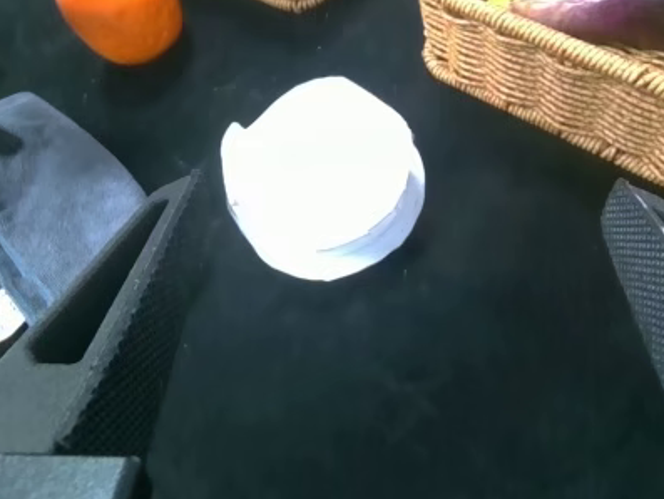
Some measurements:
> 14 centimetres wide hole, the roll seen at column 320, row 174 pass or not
Yes
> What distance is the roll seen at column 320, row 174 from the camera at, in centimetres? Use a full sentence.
The roll seen at column 320, row 174 has a depth from the camera of 27.2 centimetres.
